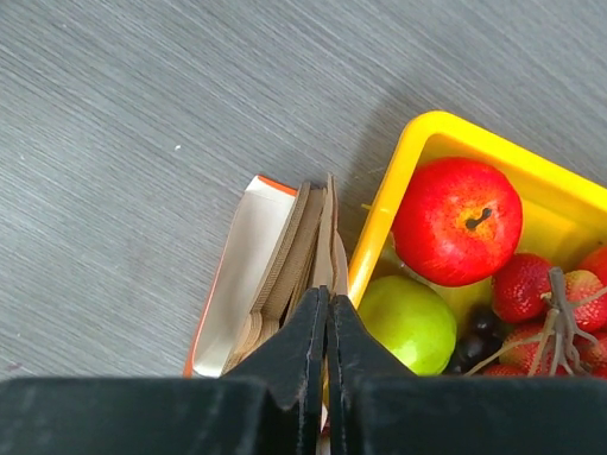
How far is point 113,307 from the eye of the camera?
1.006 ft

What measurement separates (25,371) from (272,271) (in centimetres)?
19.8

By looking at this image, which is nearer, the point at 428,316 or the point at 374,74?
the point at 428,316

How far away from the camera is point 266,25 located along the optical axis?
294 millimetres

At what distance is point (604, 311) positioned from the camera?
257mm

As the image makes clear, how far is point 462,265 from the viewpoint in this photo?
250 mm

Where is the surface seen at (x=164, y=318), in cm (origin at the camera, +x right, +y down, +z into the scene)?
(-9.1, 6.0, 31.0)

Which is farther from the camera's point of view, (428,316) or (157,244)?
(157,244)

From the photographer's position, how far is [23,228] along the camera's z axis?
11.67 inches

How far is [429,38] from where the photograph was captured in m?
0.303

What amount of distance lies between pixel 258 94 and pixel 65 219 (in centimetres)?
14.3

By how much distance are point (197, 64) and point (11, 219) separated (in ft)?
0.486

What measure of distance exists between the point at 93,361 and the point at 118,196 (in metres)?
0.110

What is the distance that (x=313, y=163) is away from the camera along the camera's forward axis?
1.005 ft

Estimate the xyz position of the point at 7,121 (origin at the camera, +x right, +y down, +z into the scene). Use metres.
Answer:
(-0.175, -0.062, 0.289)

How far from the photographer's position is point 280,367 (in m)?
0.085

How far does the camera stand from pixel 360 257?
254mm

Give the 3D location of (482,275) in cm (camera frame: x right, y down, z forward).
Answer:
(10.1, 2.7, 25.5)

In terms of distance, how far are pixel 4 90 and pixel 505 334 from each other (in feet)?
1.142

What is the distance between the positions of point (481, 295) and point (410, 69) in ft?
0.530

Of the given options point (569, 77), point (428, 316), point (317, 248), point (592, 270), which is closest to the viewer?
point (317, 248)

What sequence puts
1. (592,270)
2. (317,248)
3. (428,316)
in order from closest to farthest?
1. (317,248)
2. (428,316)
3. (592,270)
